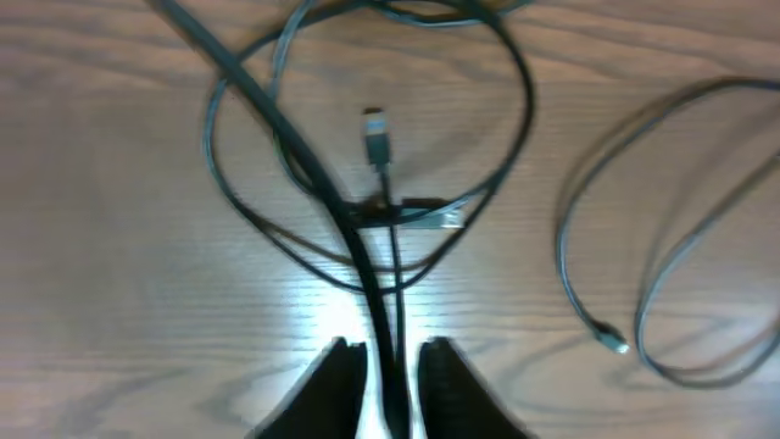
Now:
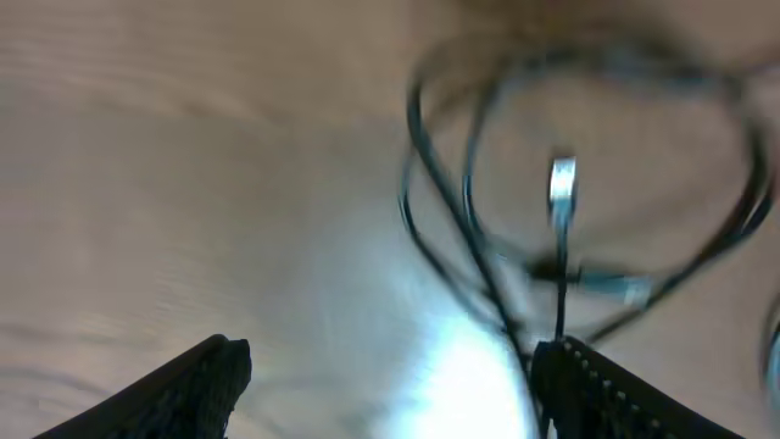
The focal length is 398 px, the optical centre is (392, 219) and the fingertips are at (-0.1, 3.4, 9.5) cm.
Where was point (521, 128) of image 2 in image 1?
[323, 78]
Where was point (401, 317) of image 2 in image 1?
[243, 293]
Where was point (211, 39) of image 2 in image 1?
out of view
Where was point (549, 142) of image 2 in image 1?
[353, 88]
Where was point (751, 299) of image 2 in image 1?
[540, 205]
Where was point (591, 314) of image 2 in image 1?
[421, 247]
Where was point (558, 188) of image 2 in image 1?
[374, 138]
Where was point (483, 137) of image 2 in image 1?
[285, 78]
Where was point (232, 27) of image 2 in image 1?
out of view
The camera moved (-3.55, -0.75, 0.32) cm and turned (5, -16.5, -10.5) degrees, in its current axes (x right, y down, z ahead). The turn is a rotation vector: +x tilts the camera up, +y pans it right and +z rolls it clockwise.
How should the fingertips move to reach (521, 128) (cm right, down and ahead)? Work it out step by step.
Same point in image 1: (323, 78)
Lens distortion: small
Corrected for the turn = (323, 78) rotated by (-5, 16.5, 10.5) degrees = (461, 116)
Parallax in x = 461 − 521 = -60 px
Pixels from centre = 461 − 392 = 69 px
Depth = (focal length × move right − pixels from centre × move ahead) ÷ parallax = (398 × (-3.55) − 69 × 0.32) ÷ (-60) = (-1412.9 − 22.08) ÷ (-60) = -1434.98 ÷ (-60) = 23.9 cm
Right of the camera = (x − centre x) × depth ÷ focal length = (521 − 392) × 23.9 ÷ 398 = 7.7 cm
Down from the camera = (y − centre y) × depth ÷ focal length = (128 − 219) × 23.9 ÷ 398 = -5.5 cm
Offset = (right, down, depth) − fingertips = (7.7, -5.5, 23.9) − (-0.1, 3.4, 9.5) = (7.8, -8.9, 14.4) cm
If I closed now, would that point be between the fingertips? no
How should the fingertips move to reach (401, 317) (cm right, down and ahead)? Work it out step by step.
Same point in image 1: (243, 293)
Lens distortion: small
Corrected for the turn = (243, 293) rotated by (-5, 16.5, 10.5) degrees = (349, 306)
Parallax in x = 349 − 401 = -52 px
Pixels from centre = 349 − 392 = -43 px
Depth = (focal length × move right − pixels from centre × move ahead) ÷ parallax = (398 × (-3.55) − (-43) × 0.32) ÷ (-52) = (-1412.9 − (-13.76)) ÷ (-52) = -1399.14 ÷ (-52) = 26.9 cm
Right of the camera = (x − centre x) × depth ÷ focal length = (401 − 392) × 26.9 ÷ 398 = 0.6 cm
Down from the camera = (y − centre y) × depth ÷ focal length = (317 − 219) × 26.9 ÷ 398 = 6.6 cm
Offset = (right, down, depth) − fingertips = (0.6, 6.6, 26.9) − (-0.1, 3.4, 9.5) = (0.7, 3.2, 17.4) cm
If I closed now, would that point be between the fingertips? no
